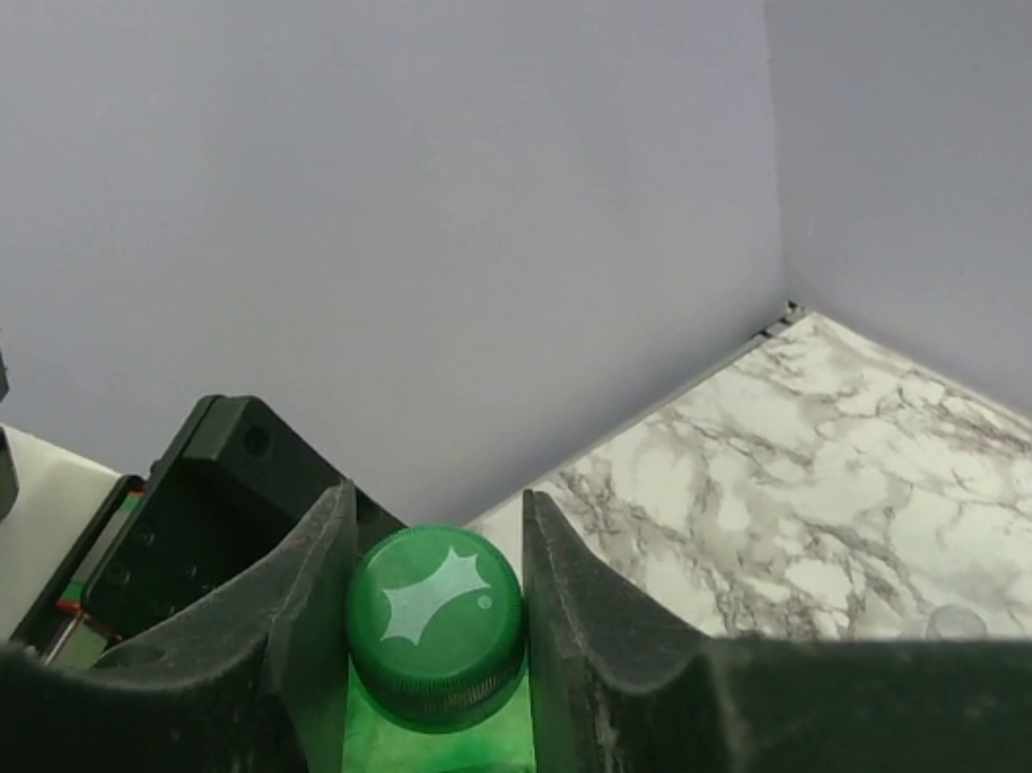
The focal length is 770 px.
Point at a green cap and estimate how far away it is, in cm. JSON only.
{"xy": [437, 636], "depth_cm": 11.7}
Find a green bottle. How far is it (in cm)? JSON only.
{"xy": [420, 697], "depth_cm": 11.6}
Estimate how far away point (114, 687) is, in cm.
5.0
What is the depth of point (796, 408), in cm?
80.2
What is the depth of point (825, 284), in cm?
86.3
